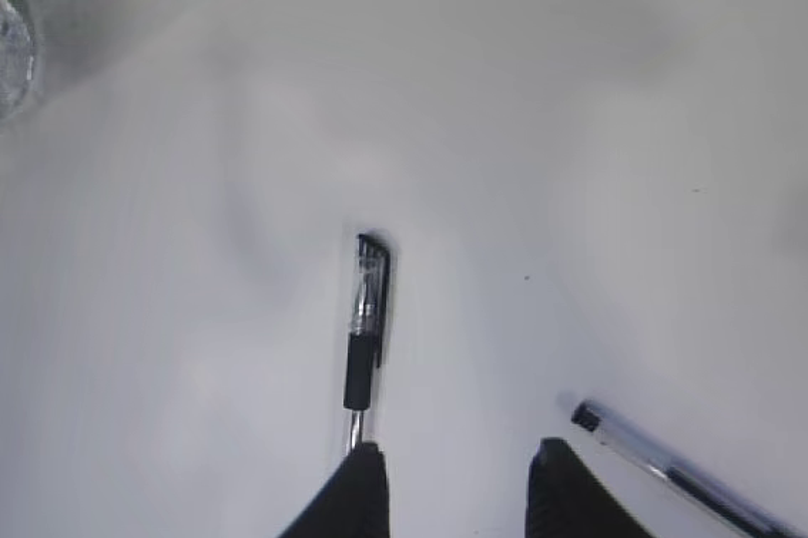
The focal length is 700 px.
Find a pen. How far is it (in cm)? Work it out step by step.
Location: (372, 259)
Opposite edges: (347, 341), (382, 344)
Span in pixels = √((382 - 347)² + (344 - 341)²) = 35 px
Actual span ≈ 1.3 cm
Distance = focal length × actual span / span in pixels = 700 × 1.3 / 35 = 26.0 cm
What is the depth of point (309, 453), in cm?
28.4
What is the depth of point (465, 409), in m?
0.27
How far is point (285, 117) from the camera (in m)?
0.27
